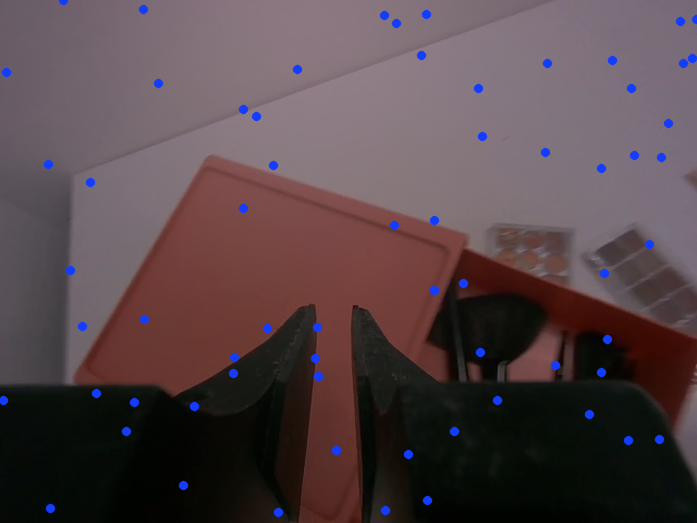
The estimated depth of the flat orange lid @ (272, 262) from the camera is 280 mm.
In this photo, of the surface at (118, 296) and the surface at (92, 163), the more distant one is the surface at (92, 163).
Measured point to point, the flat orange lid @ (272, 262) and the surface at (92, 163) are 406 mm apart.
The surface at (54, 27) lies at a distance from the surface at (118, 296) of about 266 mm.
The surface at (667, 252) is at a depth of 361 mm.
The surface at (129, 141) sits 525 mm from the camera.
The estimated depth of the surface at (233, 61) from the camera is 462 mm.
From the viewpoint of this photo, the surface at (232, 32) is 431 mm away.
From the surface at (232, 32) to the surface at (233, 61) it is 36 mm.
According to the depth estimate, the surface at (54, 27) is 385 mm from the camera.
